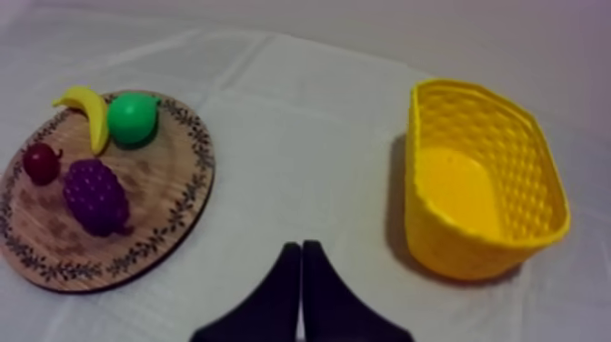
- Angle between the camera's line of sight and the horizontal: 50°
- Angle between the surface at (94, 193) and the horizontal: 11°
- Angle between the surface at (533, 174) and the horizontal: 82°
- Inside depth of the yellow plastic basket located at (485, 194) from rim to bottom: 10.1cm
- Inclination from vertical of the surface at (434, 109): 3°
